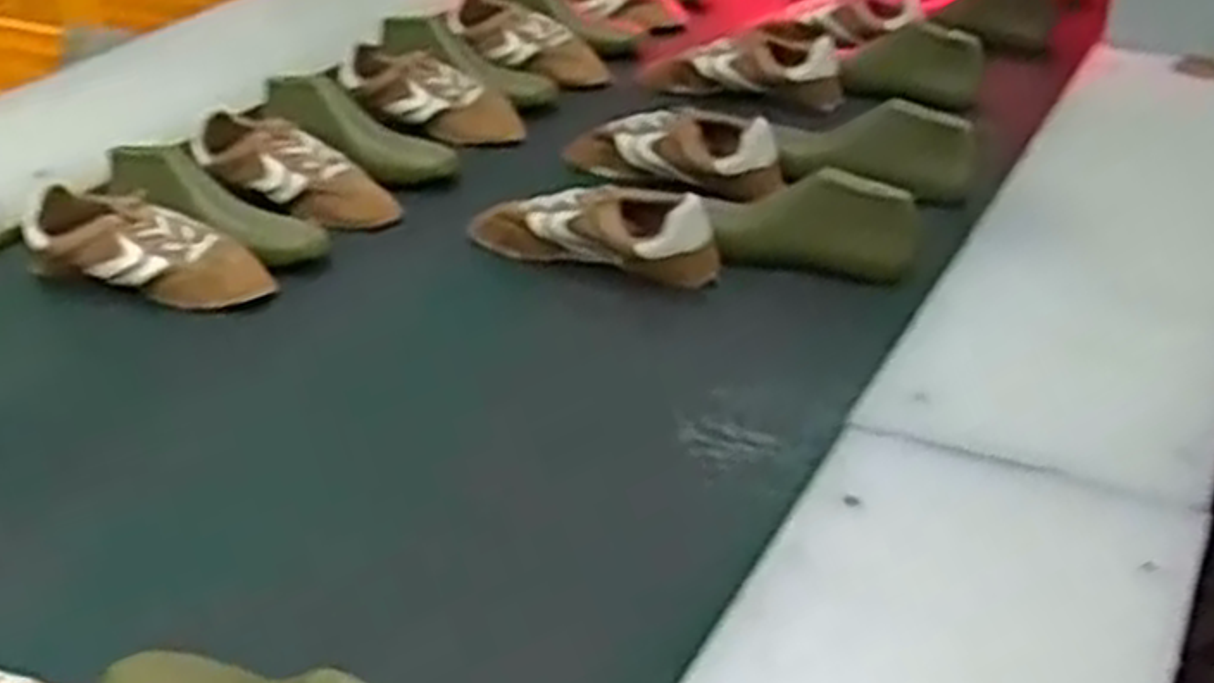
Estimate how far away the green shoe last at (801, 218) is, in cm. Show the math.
Opposite edges: (705, 204), (920, 234)
Real span ≈ 20.0 cm
Span in pixels = √((920 − 705)² + (234 − 204)²) = 217 px
Focal length ≈ 1350 px
Distance = focal length × real span / span in pixels = 1350 × 20.0 / 217 = 124.4 cm
